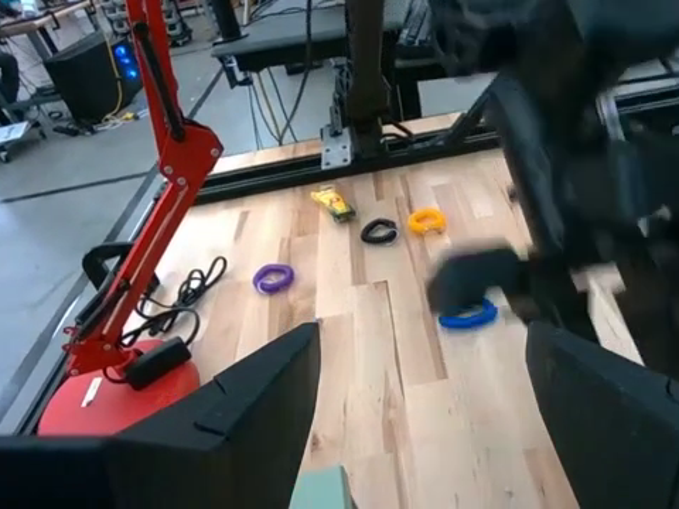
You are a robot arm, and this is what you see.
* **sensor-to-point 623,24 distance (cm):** 18.3
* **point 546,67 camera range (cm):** 22.3
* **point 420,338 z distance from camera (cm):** 46.7
